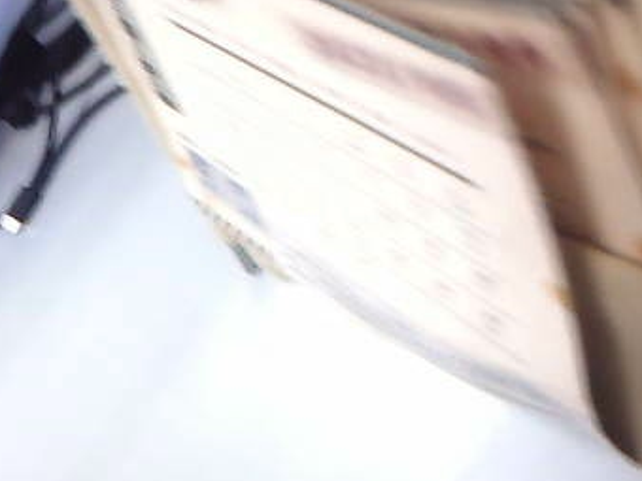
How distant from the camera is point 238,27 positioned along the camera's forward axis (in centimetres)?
15.6

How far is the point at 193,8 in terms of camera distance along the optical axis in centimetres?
16.8

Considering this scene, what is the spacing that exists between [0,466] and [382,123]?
0.30 m

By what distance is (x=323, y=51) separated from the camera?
135 millimetres

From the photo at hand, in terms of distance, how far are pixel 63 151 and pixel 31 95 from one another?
5.0 cm

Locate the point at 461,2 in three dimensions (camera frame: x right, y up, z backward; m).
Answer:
(0.018, 0.030, -0.109)

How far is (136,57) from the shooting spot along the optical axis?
227 mm

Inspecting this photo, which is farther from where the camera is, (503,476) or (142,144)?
(142,144)

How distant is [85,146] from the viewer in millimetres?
440

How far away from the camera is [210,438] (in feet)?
0.95

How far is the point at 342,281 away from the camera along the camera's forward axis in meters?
0.21

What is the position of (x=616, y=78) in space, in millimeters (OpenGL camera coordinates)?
(34, 19, -99)

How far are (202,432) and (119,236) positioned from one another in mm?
123

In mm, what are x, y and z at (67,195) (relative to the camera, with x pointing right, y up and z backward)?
(-128, 23, -434)

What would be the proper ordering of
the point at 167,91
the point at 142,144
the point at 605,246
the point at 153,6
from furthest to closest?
the point at 142,144 → the point at 167,91 → the point at 153,6 → the point at 605,246

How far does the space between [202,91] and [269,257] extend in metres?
0.09

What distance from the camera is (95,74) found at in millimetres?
457

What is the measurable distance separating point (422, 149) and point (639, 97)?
0.04 metres

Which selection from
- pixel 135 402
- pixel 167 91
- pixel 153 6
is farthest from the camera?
pixel 135 402

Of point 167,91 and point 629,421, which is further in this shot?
point 167,91

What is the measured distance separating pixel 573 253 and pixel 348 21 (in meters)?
0.05

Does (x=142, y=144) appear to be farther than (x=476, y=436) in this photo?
Yes

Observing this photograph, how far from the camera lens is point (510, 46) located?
4.22 inches
